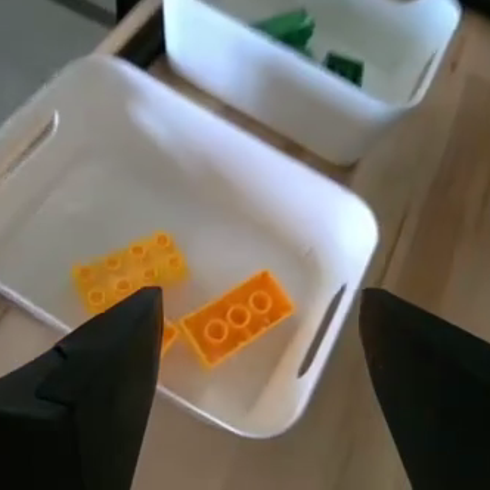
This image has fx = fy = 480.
What's the real length of the orange-yellow block at <244, 313>, longest dimension?
Answer: 6.2 centimeters
Set the gripper width for the orange-yellow block at <244, 313>: how wide is it?
Answer: 3.0 centimeters
